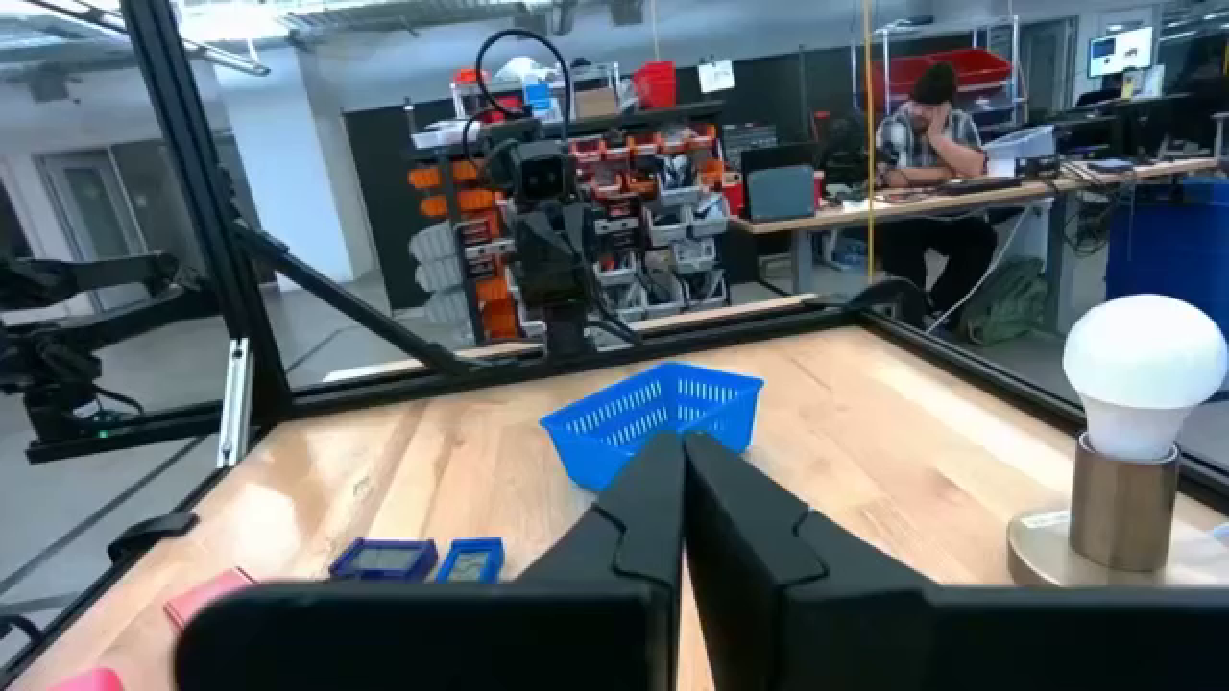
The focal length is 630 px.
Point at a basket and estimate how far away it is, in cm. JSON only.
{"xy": [680, 396], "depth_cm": 56.3}
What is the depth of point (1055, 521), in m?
0.347
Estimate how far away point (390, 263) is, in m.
3.627
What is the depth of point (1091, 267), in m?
2.754
